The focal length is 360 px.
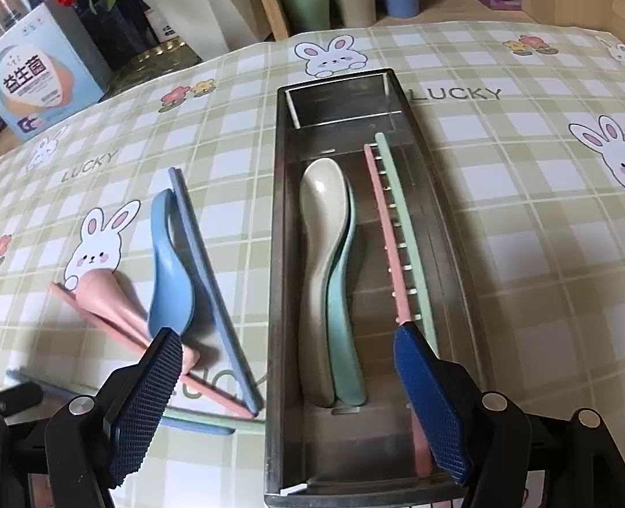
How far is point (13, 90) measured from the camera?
1.519ft

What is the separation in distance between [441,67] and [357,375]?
0.314 meters

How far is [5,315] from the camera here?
0.846 feet

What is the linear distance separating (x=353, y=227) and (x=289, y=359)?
8.5cm

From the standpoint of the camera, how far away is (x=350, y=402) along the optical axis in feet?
0.547

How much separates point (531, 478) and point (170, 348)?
17.8cm

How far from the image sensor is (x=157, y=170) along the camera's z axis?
31.2 cm

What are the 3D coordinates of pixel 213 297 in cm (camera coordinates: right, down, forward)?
(-6.2, 2.8, 21.8)

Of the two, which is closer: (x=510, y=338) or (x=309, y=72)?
(x=510, y=338)

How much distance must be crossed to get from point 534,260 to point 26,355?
0.396 meters

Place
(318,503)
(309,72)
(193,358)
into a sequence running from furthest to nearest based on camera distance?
(309,72), (193,358), (318,503)

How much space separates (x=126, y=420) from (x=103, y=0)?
0.522 m

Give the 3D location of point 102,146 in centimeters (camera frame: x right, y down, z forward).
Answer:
(-25.9, -13.4, 37.3)

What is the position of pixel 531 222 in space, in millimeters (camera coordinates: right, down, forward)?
(146, -20, 203)

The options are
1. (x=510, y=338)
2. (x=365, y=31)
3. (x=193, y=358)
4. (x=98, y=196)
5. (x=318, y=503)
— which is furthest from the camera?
(x=365, y=31)

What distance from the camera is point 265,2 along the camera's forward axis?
0.362 m

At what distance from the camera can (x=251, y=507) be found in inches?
5.83

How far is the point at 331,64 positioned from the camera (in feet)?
1.165

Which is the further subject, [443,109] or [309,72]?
[309,72]

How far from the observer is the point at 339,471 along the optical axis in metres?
0.153

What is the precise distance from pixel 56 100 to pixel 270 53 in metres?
0.465

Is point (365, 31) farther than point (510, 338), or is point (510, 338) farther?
point (365, 31)

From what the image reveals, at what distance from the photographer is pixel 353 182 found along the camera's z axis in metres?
0.251
